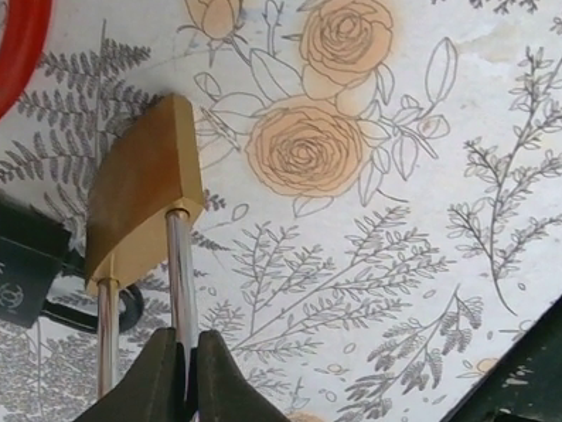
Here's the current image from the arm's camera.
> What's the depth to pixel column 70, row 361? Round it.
30 cm
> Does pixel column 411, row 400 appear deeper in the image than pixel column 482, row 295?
yes
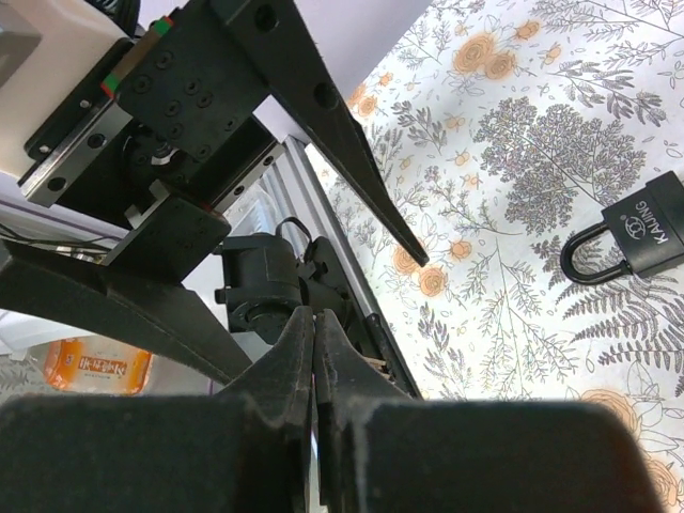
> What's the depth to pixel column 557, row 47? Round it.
42 cm
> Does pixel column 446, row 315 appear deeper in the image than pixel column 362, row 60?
no
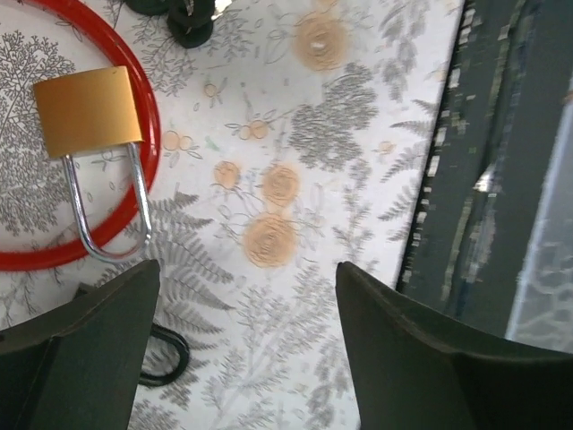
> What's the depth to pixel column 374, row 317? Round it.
10 cm
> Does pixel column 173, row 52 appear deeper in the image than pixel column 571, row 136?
no
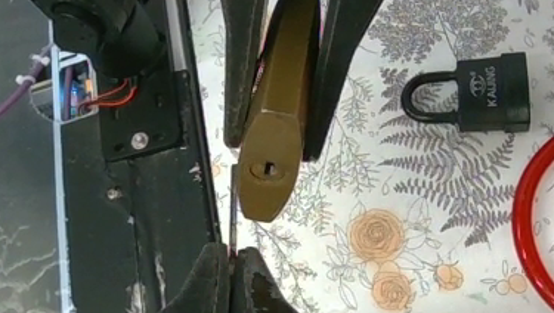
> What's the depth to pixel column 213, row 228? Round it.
49 cm
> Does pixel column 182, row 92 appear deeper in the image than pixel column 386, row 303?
yes
